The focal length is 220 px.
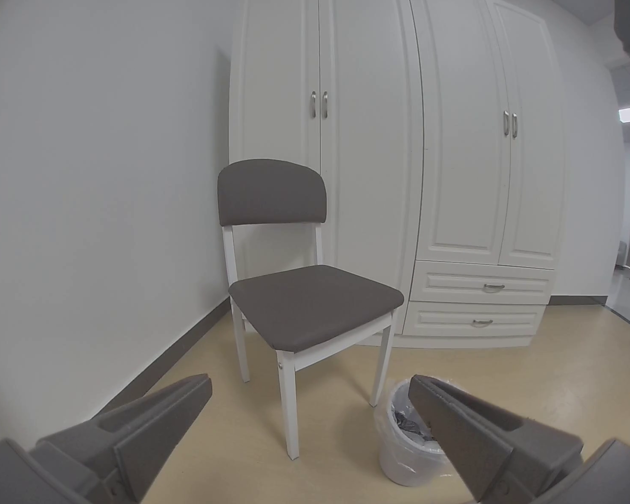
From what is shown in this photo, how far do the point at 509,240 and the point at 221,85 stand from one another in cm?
170.9

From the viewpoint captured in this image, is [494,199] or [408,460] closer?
[408,460]

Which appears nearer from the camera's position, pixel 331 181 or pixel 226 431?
pixel 226 431

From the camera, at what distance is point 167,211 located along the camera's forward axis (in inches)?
31.98

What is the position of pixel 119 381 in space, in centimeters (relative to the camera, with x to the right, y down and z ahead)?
(-67.4, 43.2, 51.5)

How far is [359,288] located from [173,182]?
2.863ft

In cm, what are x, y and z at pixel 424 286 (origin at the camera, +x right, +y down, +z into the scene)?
(46.9, 14.4, 88.5)

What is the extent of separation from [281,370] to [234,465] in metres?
0.39

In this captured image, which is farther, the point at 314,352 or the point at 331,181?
the point at 331,181

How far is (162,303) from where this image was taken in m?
0.78

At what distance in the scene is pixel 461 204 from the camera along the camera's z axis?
0.79 m

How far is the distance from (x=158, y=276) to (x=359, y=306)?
0.79 meters

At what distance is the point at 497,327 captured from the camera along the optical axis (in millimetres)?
865

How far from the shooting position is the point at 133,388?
55.7 centimetres

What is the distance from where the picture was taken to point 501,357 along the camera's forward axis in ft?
2.69

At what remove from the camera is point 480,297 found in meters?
0.85

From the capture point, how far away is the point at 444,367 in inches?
32.14

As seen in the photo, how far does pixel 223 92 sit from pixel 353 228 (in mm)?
1145

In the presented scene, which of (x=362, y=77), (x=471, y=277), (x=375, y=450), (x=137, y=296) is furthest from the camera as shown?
(x=471, y=277)

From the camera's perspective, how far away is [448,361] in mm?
858

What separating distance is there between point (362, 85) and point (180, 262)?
1.06m

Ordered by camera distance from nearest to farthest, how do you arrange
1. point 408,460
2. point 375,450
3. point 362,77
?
point 408,460 < point 375,450 < point 362,77

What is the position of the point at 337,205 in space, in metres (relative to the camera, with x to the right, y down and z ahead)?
(0.089, -0.183, 0.869)
